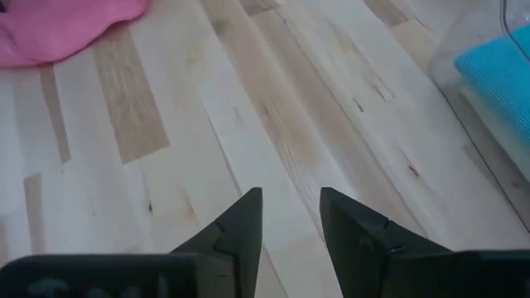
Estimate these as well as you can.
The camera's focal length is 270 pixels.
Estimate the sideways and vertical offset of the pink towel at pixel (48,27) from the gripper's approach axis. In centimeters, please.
To line the gripper up with the pink towel at pixel (48,27) in its own frame, it should move 25.4 centimeters left and 7.9 centimeters up.
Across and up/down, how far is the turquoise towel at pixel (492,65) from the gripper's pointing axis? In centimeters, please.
To center the turquoise towel at pixel (492,65) on the tool axis, the gripper moves 17.8 centimeters right and 4.3 centimeters up.
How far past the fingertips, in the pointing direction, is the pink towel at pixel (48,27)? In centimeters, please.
The gripper's remaining advance to be level with the pink towel at pixel (48,27) is 22.9 centimeters.
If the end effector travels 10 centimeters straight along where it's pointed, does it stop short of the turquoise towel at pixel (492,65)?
yep
